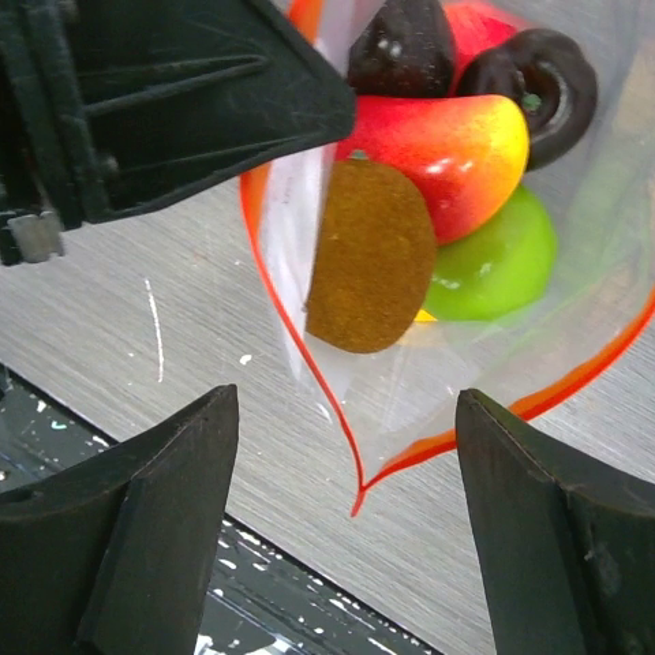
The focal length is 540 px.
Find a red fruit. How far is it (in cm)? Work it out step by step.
Position in the image: (461, 149)
Opposite edges: (386, 98), (507, 198)
Size in the image = sqrt((507 - 386)^2 + (198 - 98)^2) = 157 px
Real size ≈ 6.3 cm
Distance from the camera = focal length * real size / size in the image = 540 * 6.3 / 157 = 21.7 cm
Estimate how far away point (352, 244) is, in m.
0.179
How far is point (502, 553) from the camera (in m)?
0.104
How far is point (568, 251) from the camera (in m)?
0.346
